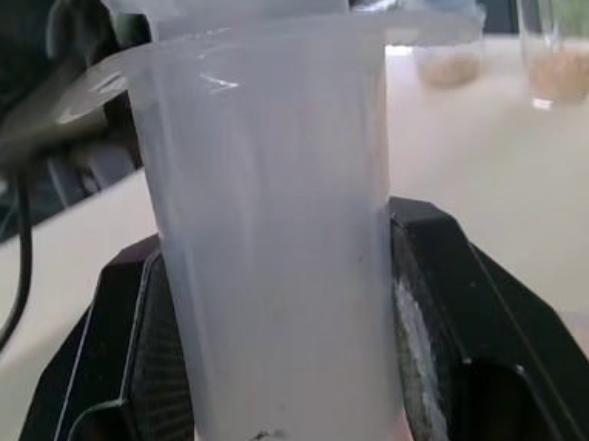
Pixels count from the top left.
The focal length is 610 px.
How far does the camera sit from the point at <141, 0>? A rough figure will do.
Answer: About 80 mm
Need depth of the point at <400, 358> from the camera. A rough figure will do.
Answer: About 88 mm
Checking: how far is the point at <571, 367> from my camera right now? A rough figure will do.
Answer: About 68 mm
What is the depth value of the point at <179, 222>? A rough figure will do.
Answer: About 81 mm
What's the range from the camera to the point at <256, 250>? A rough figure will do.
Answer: About 79 mm
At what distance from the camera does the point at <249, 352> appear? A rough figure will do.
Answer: About 83 mm
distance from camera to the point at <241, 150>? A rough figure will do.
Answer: About 76 mm
